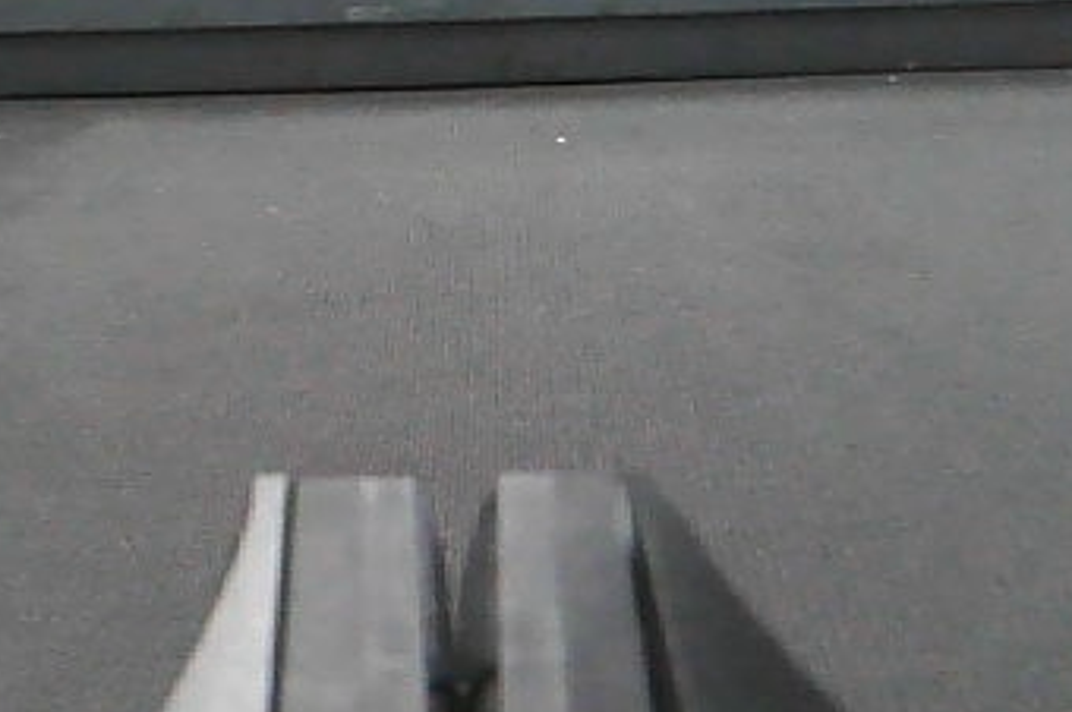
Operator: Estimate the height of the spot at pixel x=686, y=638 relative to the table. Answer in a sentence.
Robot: It's 18.9 cm up.
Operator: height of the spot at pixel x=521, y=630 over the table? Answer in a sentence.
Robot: Its height is 18.9 cm.
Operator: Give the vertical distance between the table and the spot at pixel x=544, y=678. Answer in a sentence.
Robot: It's 18.9 cm up.
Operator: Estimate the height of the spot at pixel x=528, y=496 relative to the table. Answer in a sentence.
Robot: Its height is 19.0 cm.
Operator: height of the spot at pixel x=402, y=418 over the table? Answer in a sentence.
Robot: Its height is 0.0 cm.
